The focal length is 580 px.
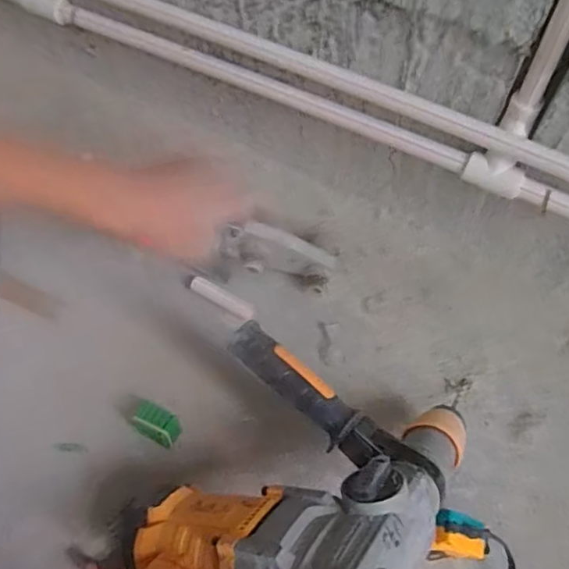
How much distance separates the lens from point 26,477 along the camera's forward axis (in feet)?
1.96

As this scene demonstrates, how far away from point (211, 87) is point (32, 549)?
54.3 centimetres

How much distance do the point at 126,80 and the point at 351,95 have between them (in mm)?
366

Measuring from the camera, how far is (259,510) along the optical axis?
0.43 meters

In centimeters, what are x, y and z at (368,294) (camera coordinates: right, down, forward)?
(10.2, 1.4, 69.7)

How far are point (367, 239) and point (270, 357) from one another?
272 millimetres

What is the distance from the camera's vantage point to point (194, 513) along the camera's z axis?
17.76 inches

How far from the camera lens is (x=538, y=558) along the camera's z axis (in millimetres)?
552

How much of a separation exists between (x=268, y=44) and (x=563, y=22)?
0.28 m

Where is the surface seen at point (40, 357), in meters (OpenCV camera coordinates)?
(-0.275, 0.084, 0.662)

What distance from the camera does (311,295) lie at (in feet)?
2.27

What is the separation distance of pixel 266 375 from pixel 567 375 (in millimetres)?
375

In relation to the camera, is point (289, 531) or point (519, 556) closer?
point (289, 531)

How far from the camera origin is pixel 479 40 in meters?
0.49

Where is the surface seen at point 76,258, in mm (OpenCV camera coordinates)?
(-257, -30, 734)

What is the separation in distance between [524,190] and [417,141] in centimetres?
11.5

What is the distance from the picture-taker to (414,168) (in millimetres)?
641

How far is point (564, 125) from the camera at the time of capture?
0.51 metres

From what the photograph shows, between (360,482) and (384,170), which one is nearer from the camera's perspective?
(360,482)

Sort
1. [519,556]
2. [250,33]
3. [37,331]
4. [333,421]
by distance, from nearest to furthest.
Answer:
1. [333,421]
2. [519,556]
3. [250,33]
4. [37,331]

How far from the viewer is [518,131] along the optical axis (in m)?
0.54

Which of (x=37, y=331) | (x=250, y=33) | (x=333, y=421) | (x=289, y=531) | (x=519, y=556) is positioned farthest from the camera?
(x=37, y=331)

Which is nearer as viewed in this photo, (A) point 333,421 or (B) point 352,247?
(A) point 333,421
